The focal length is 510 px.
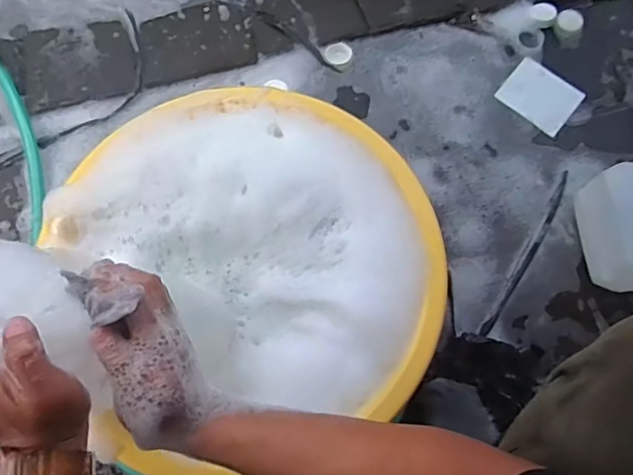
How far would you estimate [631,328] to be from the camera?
383 millimetres

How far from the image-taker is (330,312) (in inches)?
24.57

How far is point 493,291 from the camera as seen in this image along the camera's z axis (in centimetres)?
79.7

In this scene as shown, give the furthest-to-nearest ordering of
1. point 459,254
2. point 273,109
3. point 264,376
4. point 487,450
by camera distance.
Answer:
point 459,254 > point 273,109 > point 264,376 > point 487,450

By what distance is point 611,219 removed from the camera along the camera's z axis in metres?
0.75

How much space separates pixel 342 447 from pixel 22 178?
2.358 feet

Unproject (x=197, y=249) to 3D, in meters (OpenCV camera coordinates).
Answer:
(-0.155, 0.016, 0.665)

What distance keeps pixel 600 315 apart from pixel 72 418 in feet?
2.49

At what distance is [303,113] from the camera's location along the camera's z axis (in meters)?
0.68

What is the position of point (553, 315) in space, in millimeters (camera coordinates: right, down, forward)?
(368, 122, 800)

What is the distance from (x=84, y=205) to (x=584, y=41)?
2.897 feet

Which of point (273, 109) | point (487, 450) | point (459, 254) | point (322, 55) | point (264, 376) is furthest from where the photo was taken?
point (322, 55)

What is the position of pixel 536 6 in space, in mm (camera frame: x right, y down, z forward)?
(394, -412, 944)

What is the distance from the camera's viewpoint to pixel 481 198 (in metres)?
0.84

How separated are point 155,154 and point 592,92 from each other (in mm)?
752

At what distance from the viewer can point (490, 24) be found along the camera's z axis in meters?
0.94

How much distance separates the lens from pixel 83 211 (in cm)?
64.0

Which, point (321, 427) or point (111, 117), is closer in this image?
point (321, 427)

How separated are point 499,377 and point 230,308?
1.283 feet

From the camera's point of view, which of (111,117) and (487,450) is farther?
(111,117)

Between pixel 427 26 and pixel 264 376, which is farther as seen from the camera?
pixel 427 26

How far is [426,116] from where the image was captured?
88.3 centimetres

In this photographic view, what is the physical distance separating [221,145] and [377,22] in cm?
44.1
